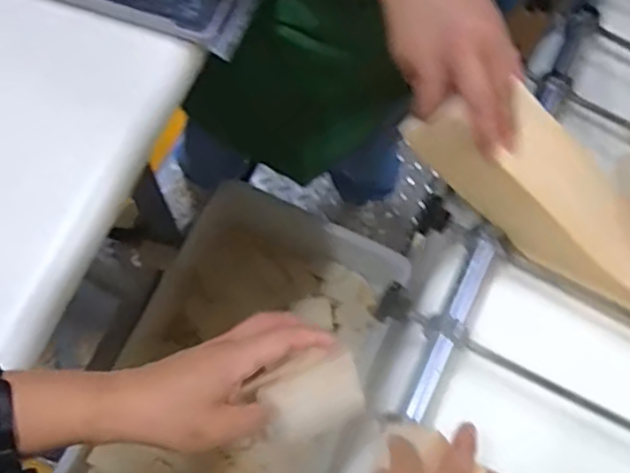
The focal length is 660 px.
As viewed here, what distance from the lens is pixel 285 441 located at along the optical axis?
112.6 centimetres

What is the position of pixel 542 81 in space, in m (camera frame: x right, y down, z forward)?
(0.216, -0.141, 0.636)

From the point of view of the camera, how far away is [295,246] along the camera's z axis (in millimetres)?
1268

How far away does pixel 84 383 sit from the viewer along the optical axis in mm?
385

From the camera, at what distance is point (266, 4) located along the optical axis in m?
0.795

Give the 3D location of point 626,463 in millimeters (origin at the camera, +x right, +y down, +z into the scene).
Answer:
(270, 198, 543)

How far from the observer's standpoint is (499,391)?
0.570m

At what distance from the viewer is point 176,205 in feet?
4.838

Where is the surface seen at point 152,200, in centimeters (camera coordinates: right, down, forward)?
(-31.2, -6.1, 129.4)

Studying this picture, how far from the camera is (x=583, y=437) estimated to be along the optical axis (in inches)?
21.71

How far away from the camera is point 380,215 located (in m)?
1.566

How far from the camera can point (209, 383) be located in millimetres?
399
